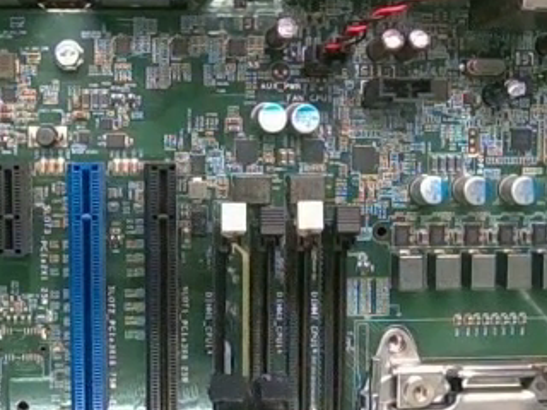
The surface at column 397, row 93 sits 18.6 centimeters from the camera.
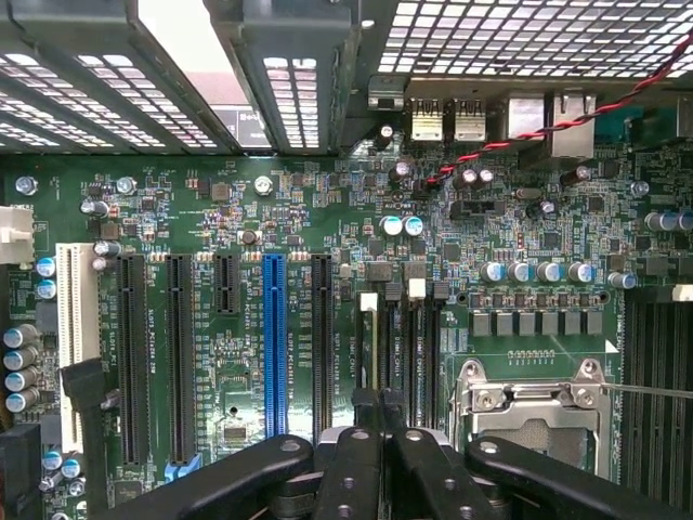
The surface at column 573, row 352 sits 19.5 centimeters from the camera.
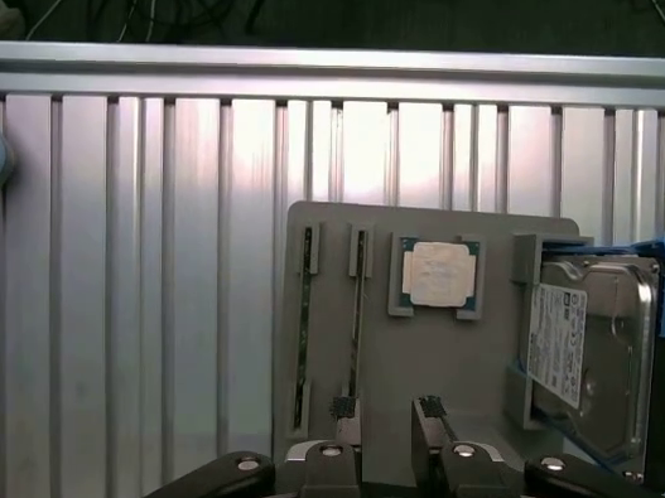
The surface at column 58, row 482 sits 35.6 centimeters from the camera.
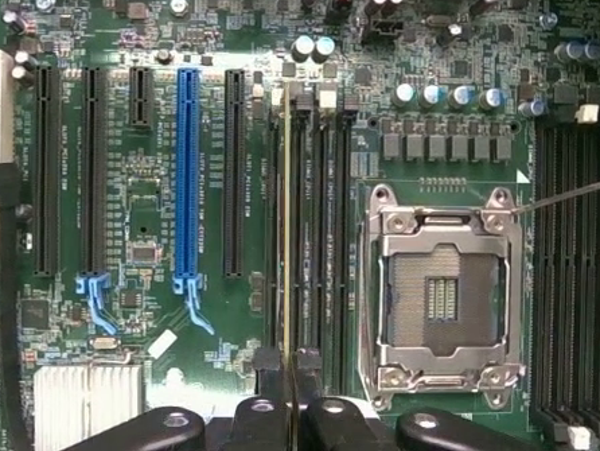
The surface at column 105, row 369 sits 22.4 centimeters from the camera.
